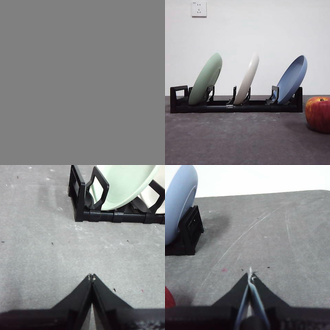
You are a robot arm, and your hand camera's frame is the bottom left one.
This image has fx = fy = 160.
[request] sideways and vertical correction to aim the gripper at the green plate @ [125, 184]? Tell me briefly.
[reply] Correction is 6.9 centimetres right and 8.1 centimetres up.
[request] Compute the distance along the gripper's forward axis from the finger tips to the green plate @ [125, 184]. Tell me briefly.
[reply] 22.8 centimetres from the fingertips.
